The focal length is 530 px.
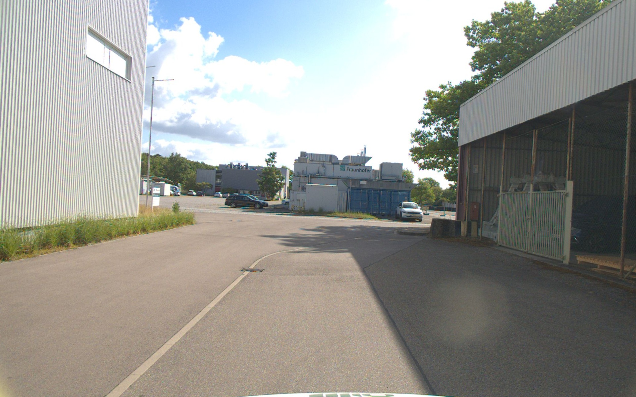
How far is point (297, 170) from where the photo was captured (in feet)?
193

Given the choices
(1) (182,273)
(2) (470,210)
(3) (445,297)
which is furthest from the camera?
(2) (470,210)

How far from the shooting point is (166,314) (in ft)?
23.3

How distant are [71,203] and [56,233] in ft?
21.3

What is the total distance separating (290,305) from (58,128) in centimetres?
1213

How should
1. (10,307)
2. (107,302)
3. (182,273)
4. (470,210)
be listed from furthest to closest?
1. (470,210)
2. (182,273)
3. (107,302)
4. (10,307)

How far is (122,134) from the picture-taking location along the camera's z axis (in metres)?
21.8

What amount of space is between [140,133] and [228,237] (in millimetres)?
8010

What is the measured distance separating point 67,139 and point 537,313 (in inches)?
596

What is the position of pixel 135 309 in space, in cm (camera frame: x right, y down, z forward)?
(-254, 147, 722)

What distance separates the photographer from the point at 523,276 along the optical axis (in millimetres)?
11343

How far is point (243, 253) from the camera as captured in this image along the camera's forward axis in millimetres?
14712

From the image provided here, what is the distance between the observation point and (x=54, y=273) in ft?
31.0

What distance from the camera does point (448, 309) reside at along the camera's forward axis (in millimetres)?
7705

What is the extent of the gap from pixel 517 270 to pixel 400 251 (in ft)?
14.4

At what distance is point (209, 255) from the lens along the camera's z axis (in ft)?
45.0

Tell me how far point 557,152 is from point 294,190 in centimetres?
3704

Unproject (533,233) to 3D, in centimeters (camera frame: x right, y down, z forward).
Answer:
(629, 110, 1599)

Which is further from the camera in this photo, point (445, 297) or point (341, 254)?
point (341, 254)

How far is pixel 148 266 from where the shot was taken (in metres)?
11.2

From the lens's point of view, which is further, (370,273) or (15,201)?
(15,201)

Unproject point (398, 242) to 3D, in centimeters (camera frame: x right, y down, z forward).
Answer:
(279, 167, 1969)

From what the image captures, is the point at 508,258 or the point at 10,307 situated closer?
the point at 10,307
